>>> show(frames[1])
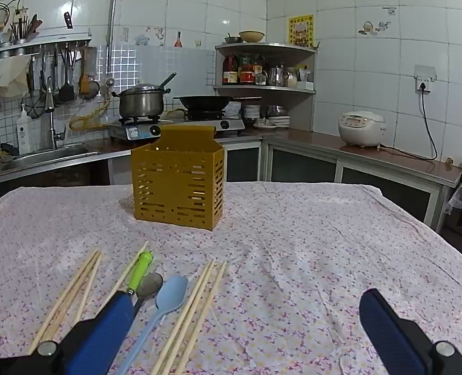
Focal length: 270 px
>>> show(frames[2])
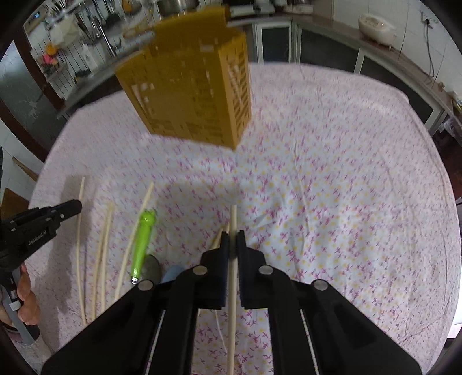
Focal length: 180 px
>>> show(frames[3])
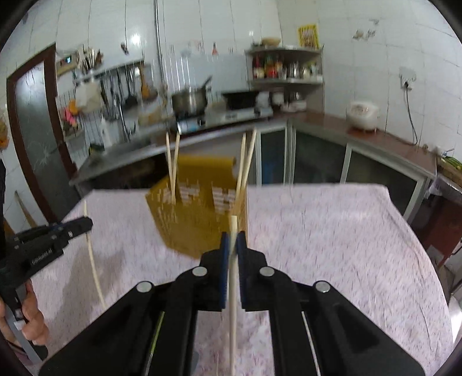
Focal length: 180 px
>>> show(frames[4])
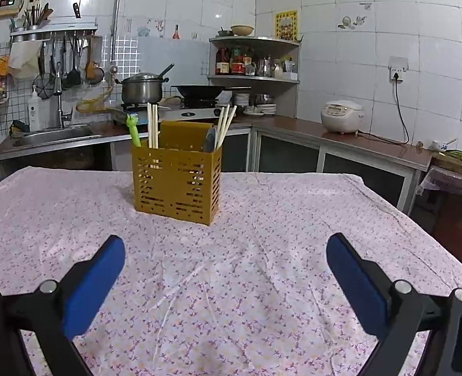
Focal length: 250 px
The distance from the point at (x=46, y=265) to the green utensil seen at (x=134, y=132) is 27 cm.
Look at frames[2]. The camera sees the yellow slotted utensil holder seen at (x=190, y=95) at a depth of 16 cm.
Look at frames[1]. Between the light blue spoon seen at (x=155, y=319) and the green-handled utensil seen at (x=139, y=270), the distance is 8 cm.
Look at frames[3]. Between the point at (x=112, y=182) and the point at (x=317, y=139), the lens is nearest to the point at (x=112, y=182).
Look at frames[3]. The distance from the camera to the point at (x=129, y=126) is 121 cm.
